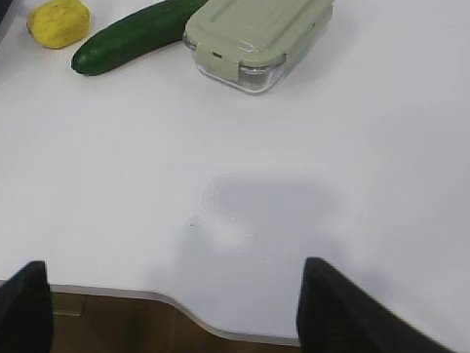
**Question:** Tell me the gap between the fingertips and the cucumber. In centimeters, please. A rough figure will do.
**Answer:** About 41 cm straight-line.

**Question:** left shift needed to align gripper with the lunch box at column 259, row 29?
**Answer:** No.

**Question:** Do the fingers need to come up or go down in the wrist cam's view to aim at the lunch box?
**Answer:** Up, in the image.

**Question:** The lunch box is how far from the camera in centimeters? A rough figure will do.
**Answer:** Depth: 43 cm.

